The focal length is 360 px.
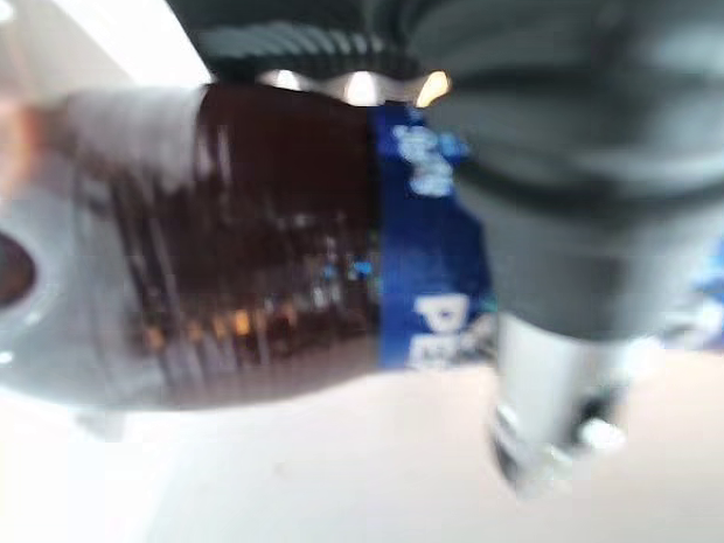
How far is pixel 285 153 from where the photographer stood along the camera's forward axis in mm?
64

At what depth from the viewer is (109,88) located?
6.7cm

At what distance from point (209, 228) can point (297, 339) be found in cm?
2.3

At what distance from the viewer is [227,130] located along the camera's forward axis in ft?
0.211

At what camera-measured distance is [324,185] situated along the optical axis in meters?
0.064

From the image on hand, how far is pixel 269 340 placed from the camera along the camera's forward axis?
63mm

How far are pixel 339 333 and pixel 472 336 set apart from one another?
27 millimetres

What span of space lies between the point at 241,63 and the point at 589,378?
0.088 metres

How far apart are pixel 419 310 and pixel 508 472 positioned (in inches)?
1.82

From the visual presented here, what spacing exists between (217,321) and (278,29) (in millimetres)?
52

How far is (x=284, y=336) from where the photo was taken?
6.3 cm

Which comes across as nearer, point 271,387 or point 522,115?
point 522,115

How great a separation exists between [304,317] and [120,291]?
28 millimetres

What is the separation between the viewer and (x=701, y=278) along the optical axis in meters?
0.088

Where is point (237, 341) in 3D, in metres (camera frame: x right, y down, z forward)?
(-0.021, 0.012, 0.062)

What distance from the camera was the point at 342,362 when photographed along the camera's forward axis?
6.9 cm

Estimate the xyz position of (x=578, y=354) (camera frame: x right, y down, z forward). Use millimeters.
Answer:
(36, 14, 58)

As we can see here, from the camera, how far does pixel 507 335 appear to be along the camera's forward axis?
66mm

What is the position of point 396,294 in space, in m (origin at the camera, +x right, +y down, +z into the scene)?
(0.006, 0.004, 0.067)

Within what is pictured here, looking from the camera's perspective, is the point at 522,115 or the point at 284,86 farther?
the point at 284,86
